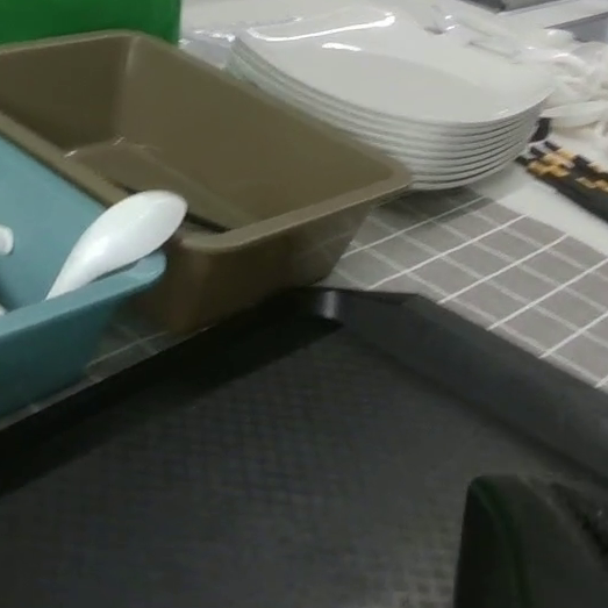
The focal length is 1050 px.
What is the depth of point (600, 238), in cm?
86.5
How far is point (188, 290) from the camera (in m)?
0.62
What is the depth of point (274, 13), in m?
1.23
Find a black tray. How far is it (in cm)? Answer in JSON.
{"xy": [199, 528], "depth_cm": 51.1}
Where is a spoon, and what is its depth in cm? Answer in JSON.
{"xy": [131, 229], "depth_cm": 56.0}
